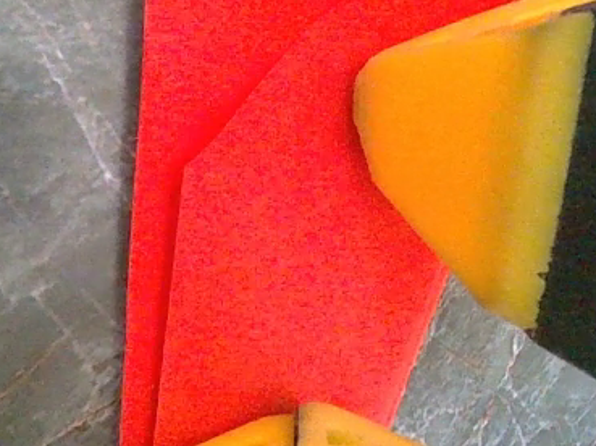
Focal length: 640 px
the surface at (x=212, y=398) z distance from camera: 3.4 in
farther target (the surface at (x=464, y=110), the surface at (x=449, y=356)): The surface at (x=449, y=356)
the surface at (x=467, y=143) z-depth: 2.8 in
line length the surface at (x=467, y=143) to the surface at (x=149, y=277): 1.7 in
distance from camera to the surface at (x=175, y=362): 3.3 in
measured depth of the surface at (x=178, y=214): 3.2 in
